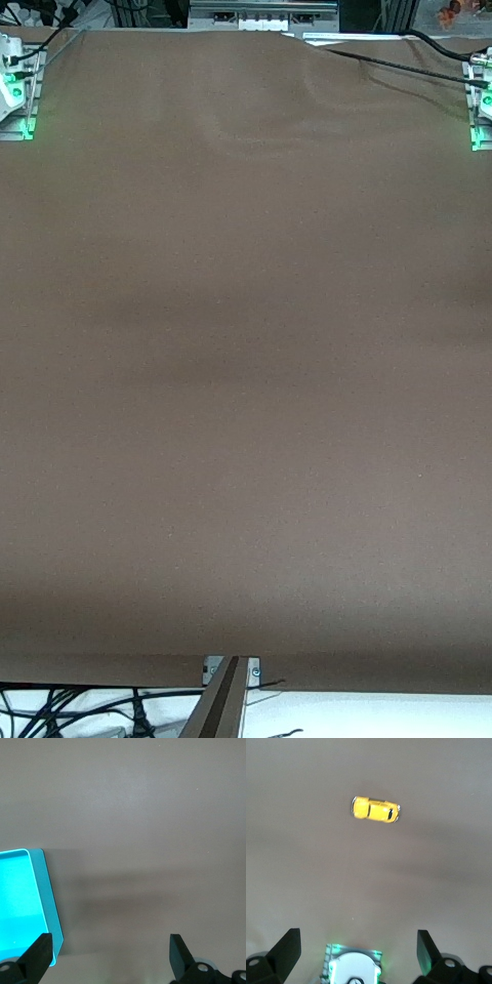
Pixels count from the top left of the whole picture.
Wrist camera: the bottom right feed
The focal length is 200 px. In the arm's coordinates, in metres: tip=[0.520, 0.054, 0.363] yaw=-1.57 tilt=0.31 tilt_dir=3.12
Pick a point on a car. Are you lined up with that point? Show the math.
Car: pixel (375, 809)
Spot straight below the gripper: (368, 825)
Error right in the image: about 0.018 m
Error up in the image: about 0.046 m
Image right, in the arm's axes = (cos(yaw), sin(yaw)) = (cos(-1.57), sin(-1.57)) = (0.001, -1.000)
Image up, in the arm's axes = (-sin(yaw), cos(yaw)) = (1.000, 0.001)
Move = error right * image right + error up * image up = 0.018 * (0.001, -1.000) + 0.046 * (1.000, 0.001) = (0.046, -0.018) m
Target = tip + move = (0.520, 0.054) + (0.046, -0.018) = (0.566, 0.036) m
Length of the move = sqrt(0.046^2 + (-0.018)^2) = 0.049 m
Lined up (within 0.02 m)? 0.049 >= 0.02, so no
